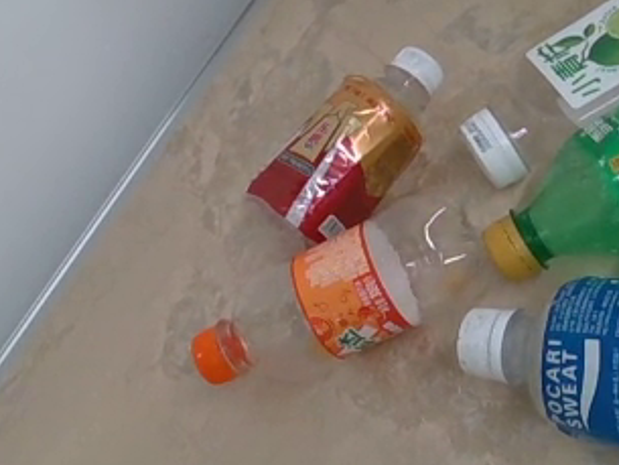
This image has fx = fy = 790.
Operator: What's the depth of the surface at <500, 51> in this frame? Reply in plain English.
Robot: The picture puts the surface at <500, 51> at a depth of 48.1cm.
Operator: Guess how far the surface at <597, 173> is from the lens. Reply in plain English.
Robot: From where the picture was taken, the surface at <597, 173> is about 33.8cm away.
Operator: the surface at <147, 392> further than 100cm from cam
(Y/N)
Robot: N
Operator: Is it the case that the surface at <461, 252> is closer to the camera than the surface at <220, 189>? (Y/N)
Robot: Y
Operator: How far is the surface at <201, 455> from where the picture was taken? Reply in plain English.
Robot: The picture puts the surface at <201, 455> at a depth of 43.3cm.
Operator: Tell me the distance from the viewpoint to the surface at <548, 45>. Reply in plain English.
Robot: From where the picture was taken, the surface at <548, 45> is about 40.5cm away.
